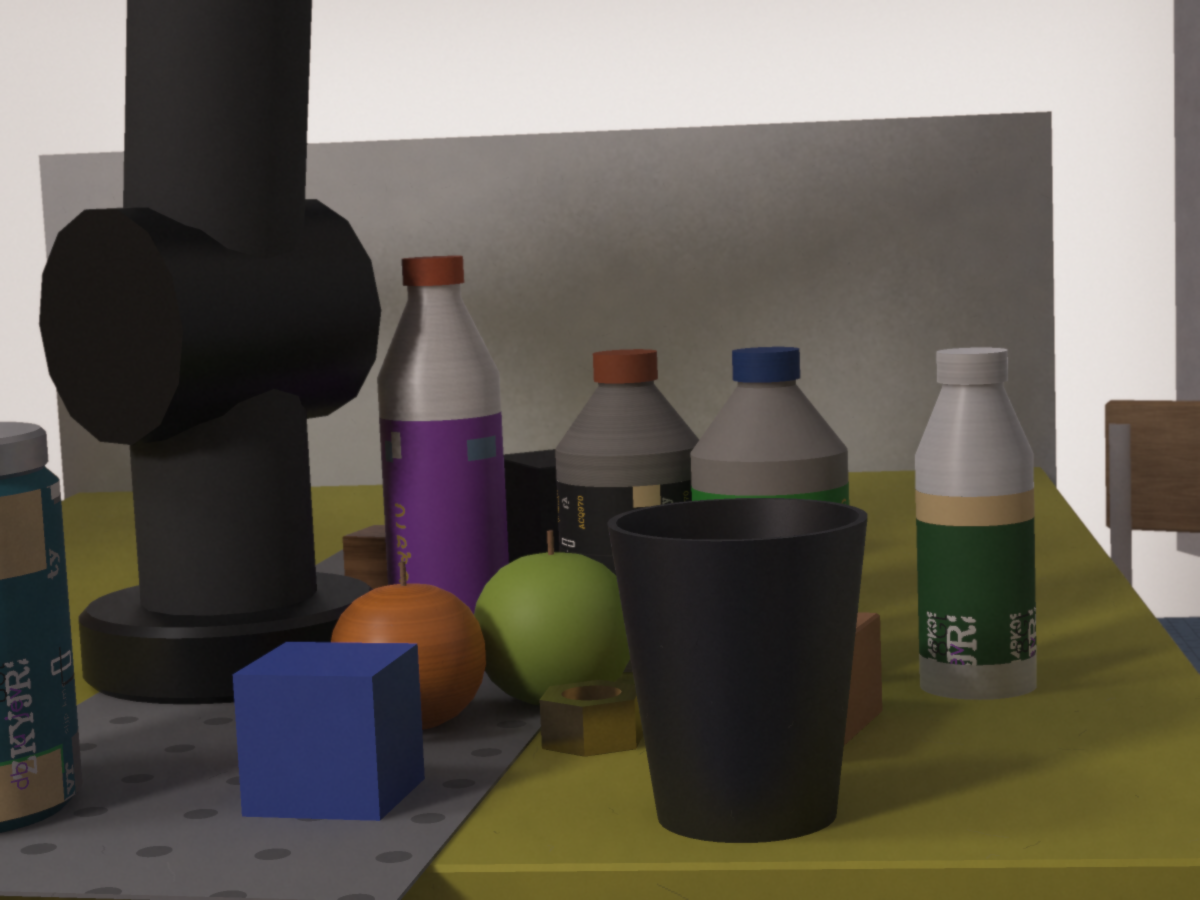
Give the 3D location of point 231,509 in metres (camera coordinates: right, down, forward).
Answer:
(-0.167, 0.027, 0.965)

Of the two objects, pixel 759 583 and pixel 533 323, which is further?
pixel 533 323

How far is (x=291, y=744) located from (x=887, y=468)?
879 millimetres

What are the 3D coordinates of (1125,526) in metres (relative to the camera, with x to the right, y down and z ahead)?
(0.690, 0.100, 2.798)

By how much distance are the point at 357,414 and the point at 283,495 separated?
0.639 m

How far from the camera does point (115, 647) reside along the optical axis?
3.138 feet

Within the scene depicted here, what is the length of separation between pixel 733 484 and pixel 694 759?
216 millimetres

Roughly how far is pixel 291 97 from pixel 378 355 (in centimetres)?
66.1

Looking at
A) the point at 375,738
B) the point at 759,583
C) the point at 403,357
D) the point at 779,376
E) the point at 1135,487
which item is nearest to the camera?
the point at 759,583

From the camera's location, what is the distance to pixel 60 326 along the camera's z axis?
0.974 metres

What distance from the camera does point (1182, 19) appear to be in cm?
602.3

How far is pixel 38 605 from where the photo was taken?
0.770 m

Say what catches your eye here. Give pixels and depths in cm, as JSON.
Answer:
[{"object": "cup", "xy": [742, 658], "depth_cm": 71.1}]

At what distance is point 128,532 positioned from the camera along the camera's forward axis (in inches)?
56.81

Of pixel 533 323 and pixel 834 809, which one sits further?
pixel 533 323

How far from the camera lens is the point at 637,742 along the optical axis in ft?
2.803

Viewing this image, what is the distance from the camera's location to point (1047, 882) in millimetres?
698

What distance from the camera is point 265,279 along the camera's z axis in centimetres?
95.2
